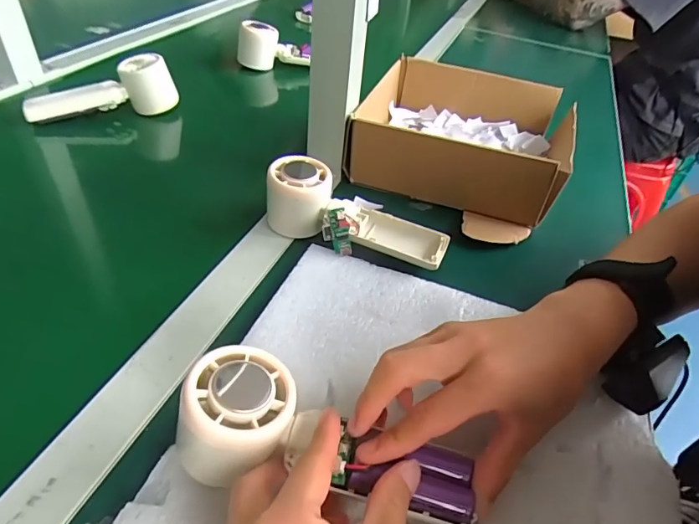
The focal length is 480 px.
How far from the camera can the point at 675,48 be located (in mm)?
1097

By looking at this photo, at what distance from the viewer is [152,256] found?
793mm

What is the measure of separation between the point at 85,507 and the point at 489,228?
0.384 metres

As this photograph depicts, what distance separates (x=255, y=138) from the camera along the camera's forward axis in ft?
2.412

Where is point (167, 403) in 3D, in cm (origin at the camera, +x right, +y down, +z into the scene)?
(-11.6, 9.0, 29.7)

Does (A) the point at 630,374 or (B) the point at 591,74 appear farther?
(B) the point at 591,74

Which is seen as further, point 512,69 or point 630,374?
point 512,69

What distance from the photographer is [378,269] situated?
0.394 metres

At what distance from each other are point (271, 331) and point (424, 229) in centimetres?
16.6

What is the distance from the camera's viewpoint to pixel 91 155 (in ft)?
2.216

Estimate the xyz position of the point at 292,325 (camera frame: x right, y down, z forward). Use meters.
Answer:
(-0.042, 0.046, 0.342)

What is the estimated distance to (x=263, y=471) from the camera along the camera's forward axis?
0.767 ft

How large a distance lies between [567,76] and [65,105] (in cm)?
92.9

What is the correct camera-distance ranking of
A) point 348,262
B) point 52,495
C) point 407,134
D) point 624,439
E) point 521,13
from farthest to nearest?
point 521,13
point 407,134
point 348,262
point 624,439
point 52,495

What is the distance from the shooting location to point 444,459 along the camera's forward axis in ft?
0.858

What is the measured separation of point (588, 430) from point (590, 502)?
48 mm

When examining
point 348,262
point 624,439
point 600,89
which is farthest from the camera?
point 600,89

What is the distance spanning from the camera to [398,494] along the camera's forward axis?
0.222 meters

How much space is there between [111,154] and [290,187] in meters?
0.410

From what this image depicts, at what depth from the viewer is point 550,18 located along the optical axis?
3.688ft

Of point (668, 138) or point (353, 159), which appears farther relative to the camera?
point (668, 138)

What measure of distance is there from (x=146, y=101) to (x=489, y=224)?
42.5cm

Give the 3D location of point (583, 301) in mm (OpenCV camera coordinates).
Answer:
(143, 25, 292)
